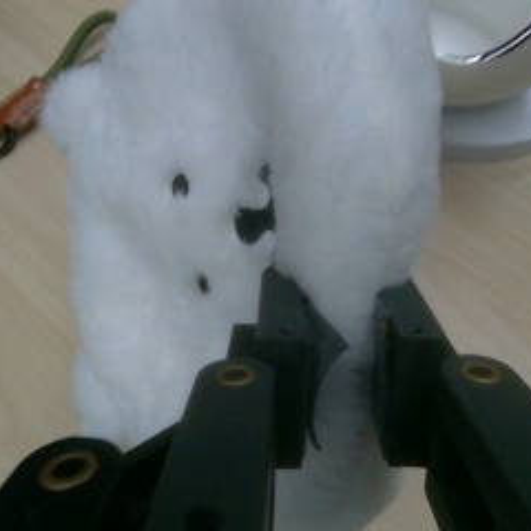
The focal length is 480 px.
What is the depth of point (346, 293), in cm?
8.5
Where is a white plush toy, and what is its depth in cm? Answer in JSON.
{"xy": [251, 102], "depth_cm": 9.0}
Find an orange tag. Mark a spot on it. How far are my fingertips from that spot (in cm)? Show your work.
Where the fingertips would meet: pixel (324, 293), depth ≈ 11.2 cm
Orange tag: pixel (16, 113), depth ≈ 27.3 cm
Forward = object depth − fingertip depth = 27.3 − 11.2 = 16.1 cm
Right of the fingertips ≈ -16.3 cm
Down from the fingertips ≈ -9.3 cm
Distance = √(forward² + right² + down²) = √(16.1² + (-16.3)² + (-9.3)²) = 24.7 cm
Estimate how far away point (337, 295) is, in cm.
8.6
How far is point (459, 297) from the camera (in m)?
0.223
